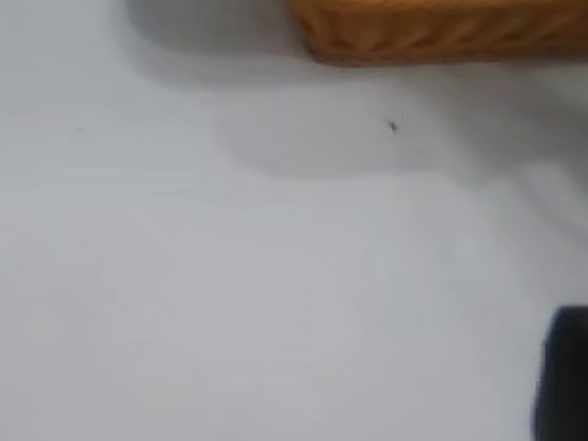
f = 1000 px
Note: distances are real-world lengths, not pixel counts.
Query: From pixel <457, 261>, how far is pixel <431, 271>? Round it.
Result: 1 cm
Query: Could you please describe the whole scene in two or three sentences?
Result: A plain, pale surface fills most of the view, with soft shadows and a small dark speck on it. At the top right is part of an orange-brown object with a woven-looking texture. A dark, blurry shape shows at the lower right edge.
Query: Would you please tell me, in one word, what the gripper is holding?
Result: Nothing
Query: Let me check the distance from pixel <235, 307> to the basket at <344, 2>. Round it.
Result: 12 cm
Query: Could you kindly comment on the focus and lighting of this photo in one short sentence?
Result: The photo is rather blurry, with soft, diffuse lighting and faint shadows.
